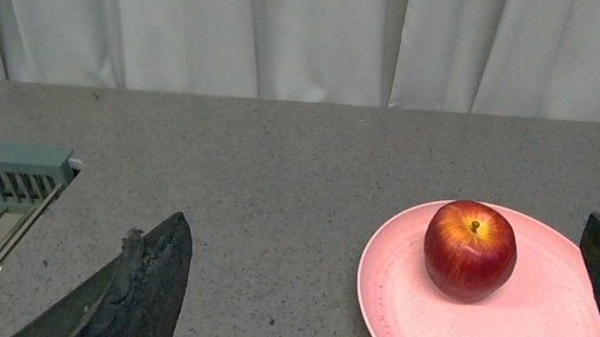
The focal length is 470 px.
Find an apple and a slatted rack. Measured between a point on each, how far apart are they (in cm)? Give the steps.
Apple: at (471, 244), depth ~ 38.3 cm
Slatted rack: at (13, 179), depth ~ 56.5 cm
Difference in the image plane ~ 50.5 cm
Depth difference = 56.5 - 38.3 = 18.2 cm
Straight-line distance = sqrt(difference in the image plane**2 + depth difference**2) = sqrt(50.5**2 + 18.2**2) = 53.7 cm
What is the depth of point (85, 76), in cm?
71.2
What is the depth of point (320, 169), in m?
0.58
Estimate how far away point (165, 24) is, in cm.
66.0
